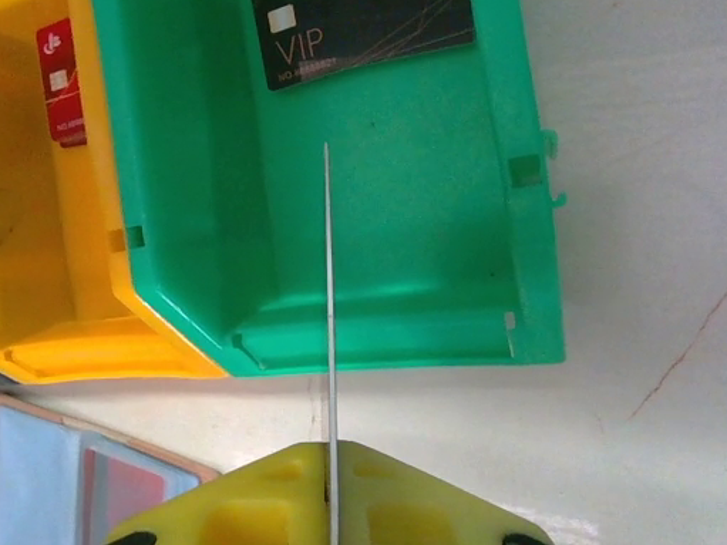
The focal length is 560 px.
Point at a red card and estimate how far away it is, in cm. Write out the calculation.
Location: (54, 40)
Opposite edges: (52, 25), (70, 147)
Apparent span = √((70 - 52)² + (147 - 25)²) = 123 px
Physical span ≈ 5.7 cm
Depth = focal length × physical span / apparent span = 560 × 5.7 / 123 = 26.0 cm
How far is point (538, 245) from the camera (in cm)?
13.4
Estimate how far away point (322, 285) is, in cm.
22.9
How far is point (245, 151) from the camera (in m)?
0.221
